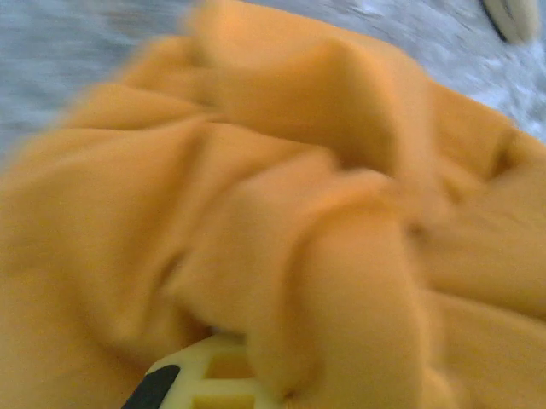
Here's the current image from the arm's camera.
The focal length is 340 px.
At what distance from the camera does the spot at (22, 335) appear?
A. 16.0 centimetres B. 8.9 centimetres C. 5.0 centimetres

B

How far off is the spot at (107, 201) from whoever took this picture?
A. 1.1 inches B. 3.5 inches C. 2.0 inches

B

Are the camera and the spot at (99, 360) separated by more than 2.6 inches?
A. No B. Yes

B

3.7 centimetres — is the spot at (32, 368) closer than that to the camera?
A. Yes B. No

B

